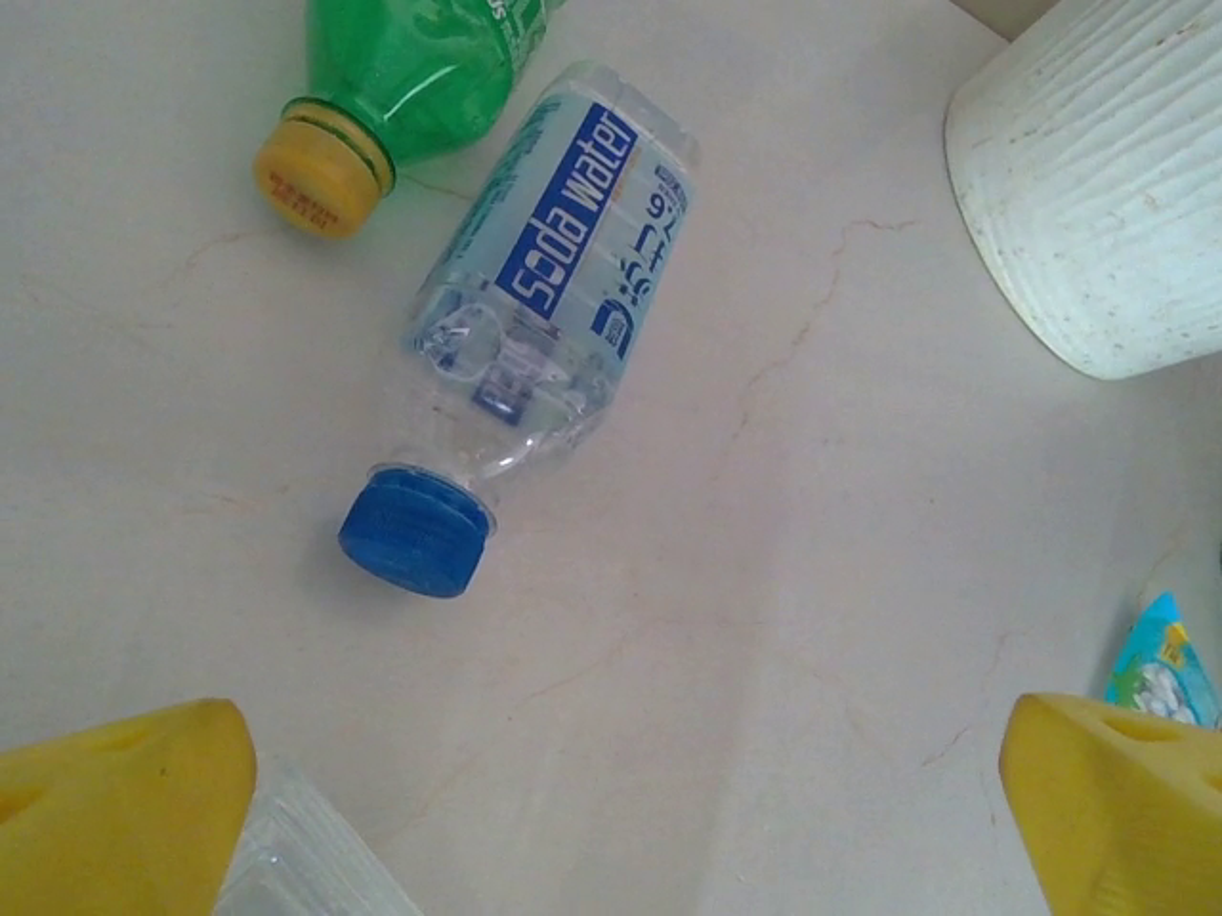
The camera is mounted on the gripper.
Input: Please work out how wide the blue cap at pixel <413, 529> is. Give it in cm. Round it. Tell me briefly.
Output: 3 cm, roughly.
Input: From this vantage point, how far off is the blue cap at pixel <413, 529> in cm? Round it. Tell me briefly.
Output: Around 16 cm.
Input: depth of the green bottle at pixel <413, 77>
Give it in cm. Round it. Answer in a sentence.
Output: It's about 20 cm away.
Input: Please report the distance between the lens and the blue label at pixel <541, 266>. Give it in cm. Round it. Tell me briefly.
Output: Roughly 19 cm from the viewpoint.
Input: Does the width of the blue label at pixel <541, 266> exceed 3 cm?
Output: no
